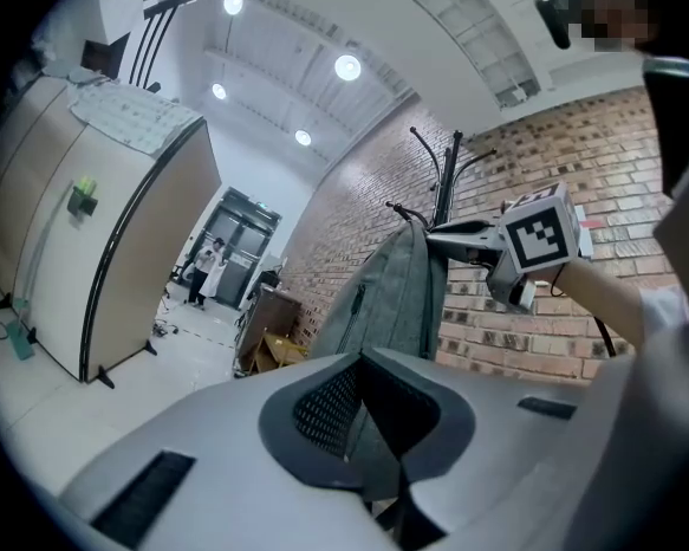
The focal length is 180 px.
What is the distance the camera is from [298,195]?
4.956 m

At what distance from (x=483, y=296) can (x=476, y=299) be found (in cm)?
3.1

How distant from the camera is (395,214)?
126.9 centimetres

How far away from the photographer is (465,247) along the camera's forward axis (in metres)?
0.201

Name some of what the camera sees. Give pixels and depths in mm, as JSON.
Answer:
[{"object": "side zipper", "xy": [358, 302], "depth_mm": 228}, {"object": "grey bag", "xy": [397, 297], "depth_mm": 195}]

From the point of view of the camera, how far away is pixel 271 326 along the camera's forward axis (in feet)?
5.800

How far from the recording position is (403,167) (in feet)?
4.803

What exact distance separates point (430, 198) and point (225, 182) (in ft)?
16.980

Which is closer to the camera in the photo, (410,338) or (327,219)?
(410,338)

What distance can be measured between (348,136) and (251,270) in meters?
4.554

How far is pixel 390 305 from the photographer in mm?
195

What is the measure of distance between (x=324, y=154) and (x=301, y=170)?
0.942 metres

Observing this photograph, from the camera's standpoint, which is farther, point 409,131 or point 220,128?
point 220,128

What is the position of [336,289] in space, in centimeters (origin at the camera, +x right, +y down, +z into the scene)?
(-7.2, 11.9, 154.8)

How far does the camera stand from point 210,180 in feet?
4.010

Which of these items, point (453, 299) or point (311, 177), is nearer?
point (453, 299)

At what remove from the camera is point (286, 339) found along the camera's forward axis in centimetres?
173.8

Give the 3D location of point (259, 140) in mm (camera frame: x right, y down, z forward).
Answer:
(-2596, -3958, 4230)
